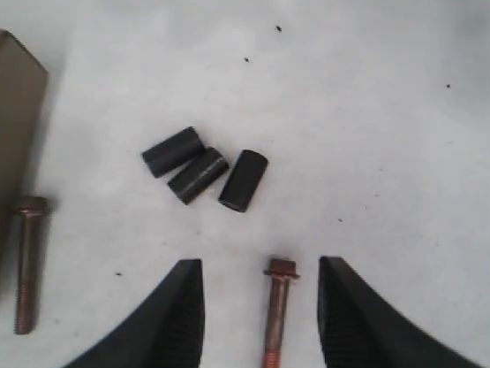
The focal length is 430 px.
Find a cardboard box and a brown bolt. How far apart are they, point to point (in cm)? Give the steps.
Cardboard box: at (9, 80), depth ≈ 22.7 cm
Brown bolt: at (33, 208), depth ≈ 22.9 cm
Difference in the image plane ≈ 6.7 cm
Depth difference = 22.9 - 22.7 = 0.2 cm
Total distance = sqrt(difference in the image plane^2 + depth difference^2) = sqrt(6.7^2 + 0.2^2) = 6.7 cm
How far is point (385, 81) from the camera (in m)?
0.269
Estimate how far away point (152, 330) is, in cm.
8.1
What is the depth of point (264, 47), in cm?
27.1
